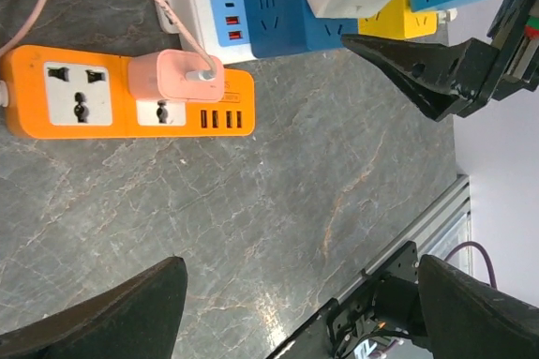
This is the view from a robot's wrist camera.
<question>If the gripper visits the pink charger at (175,74) and then comes home, is the outward part of the trip rightward as seen from the wrist camera?</question>
<answer>no</answer>
<question>In the camera image, the pink charger at (175,74) is absent from which side of the orange strip at (71,91): right or left?</question>
<answer>left</answer>
